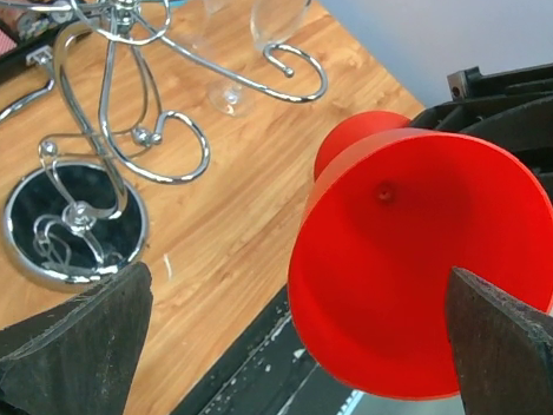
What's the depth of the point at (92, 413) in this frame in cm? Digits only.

11

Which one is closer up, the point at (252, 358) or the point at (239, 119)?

point at (252, 358)

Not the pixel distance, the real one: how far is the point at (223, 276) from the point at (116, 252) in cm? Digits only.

13

